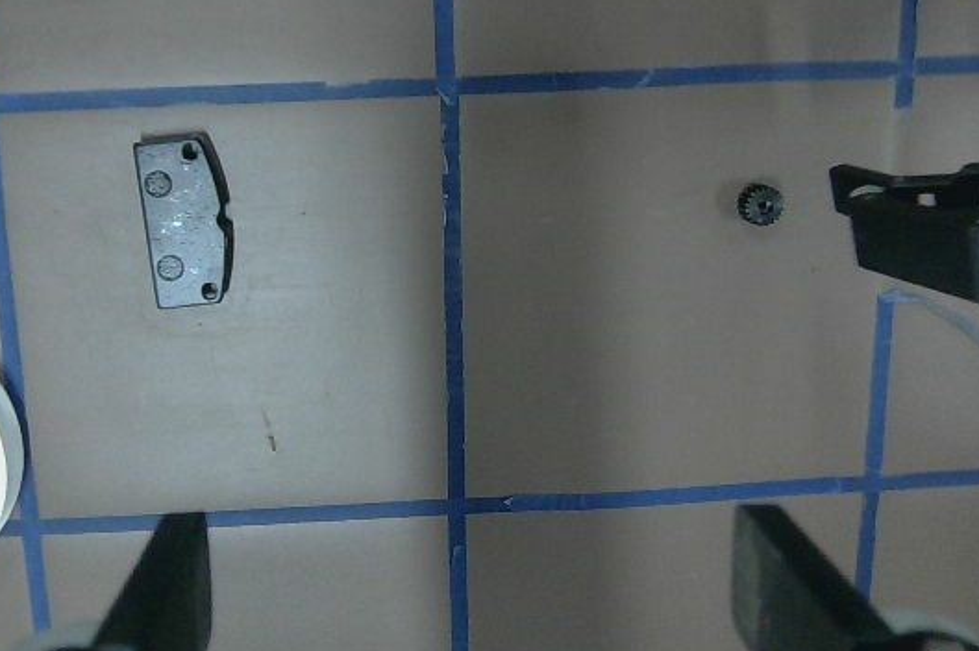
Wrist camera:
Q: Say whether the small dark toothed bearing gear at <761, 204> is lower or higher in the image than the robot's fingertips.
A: Higher.
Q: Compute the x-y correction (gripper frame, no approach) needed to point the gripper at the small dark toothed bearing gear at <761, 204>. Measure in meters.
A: 0.181 m right and 0.030 m up.
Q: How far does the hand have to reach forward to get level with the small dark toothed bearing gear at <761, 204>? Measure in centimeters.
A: 31.0 cm.
